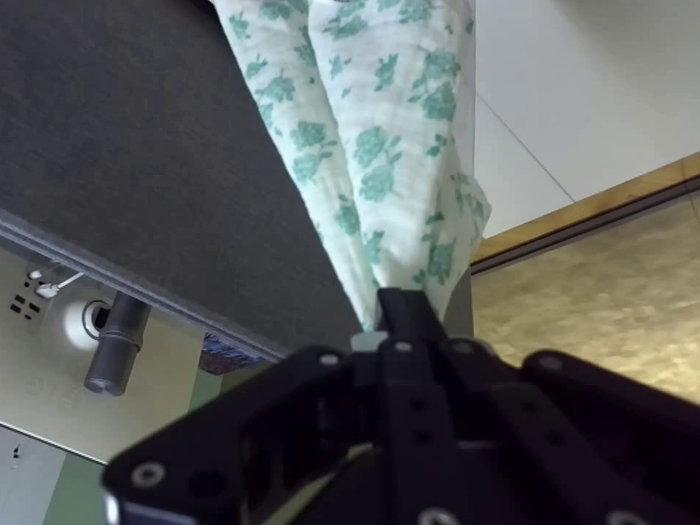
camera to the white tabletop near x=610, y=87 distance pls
Estimated at 77.1 cm.
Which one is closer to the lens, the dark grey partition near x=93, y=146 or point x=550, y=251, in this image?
The dark grey partition near x=93, y=146 is the nearer one.
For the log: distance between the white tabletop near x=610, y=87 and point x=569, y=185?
About 19.9 cm, straight-line.
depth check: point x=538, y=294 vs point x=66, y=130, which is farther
I think point x=538, y=294.
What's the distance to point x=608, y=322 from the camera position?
Close to 227.8 cm.
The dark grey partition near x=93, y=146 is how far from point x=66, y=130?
The distance is about 2.8 cm.
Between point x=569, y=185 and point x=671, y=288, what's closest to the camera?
Point x=569, y=185 is the nearer one.
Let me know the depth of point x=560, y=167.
90.2 cm.
